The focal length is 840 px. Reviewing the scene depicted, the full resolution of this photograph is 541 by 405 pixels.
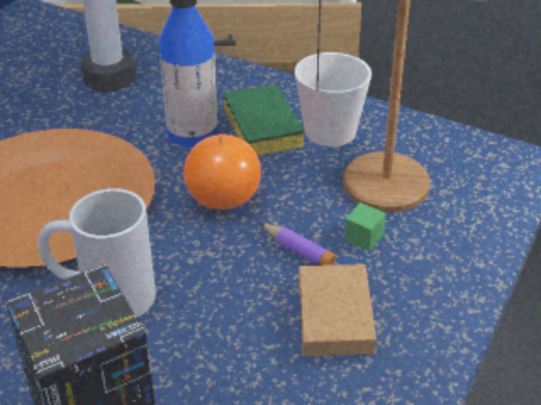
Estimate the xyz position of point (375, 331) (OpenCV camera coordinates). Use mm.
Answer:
(101, 122, 804)

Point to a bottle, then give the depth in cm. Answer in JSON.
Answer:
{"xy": [187, 72], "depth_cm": 95.8}

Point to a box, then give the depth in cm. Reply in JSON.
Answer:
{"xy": [336, 310], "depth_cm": 79.6}

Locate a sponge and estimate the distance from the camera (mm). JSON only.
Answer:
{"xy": [263, 119], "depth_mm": 1027}

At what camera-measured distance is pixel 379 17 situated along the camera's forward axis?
274.8 centimetres

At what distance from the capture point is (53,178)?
0.977 m

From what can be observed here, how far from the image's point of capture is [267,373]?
2.524 ft

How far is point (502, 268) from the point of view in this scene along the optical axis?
865mm

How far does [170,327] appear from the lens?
81.2 cm

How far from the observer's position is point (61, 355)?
0.544 m

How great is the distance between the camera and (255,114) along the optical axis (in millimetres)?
1035

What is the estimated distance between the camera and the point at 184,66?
0.954 metres

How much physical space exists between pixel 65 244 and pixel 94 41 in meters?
0.324

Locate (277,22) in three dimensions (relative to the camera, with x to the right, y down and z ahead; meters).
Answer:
(0.013, -0.347, 1.600)
